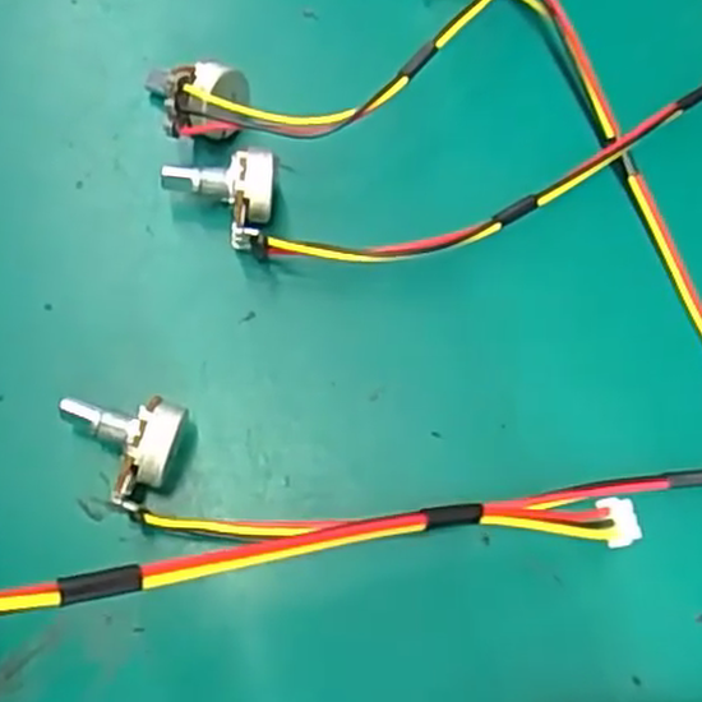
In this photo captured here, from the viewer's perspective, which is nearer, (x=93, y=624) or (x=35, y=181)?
(x=93, y=624)

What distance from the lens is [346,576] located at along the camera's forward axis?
7.09 inches

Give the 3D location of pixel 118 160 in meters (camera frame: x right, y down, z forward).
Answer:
(-0.054, -0.044, 0.201)

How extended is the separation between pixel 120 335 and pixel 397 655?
0.283 ft

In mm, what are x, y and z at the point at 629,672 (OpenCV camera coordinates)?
(52, 60, 178)

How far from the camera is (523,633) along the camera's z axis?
0.587ft

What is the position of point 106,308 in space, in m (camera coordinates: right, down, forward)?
(-0.054, -0.009, 0.193)

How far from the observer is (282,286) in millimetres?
197

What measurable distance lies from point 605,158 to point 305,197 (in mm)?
67

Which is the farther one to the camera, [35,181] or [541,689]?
[35,181]

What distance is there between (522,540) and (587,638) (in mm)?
21

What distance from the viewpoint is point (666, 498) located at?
18.4 cm

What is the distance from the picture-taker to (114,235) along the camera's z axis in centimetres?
19.9

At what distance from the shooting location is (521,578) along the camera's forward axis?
0.595ft

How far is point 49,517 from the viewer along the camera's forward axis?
0.586 feet

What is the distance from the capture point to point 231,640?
0.577 ft

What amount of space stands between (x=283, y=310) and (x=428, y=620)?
70mm

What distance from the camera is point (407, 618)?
179mm

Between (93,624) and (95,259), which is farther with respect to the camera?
(95,259)

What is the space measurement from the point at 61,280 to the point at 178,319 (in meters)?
0.028

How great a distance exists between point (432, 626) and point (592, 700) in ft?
0.104
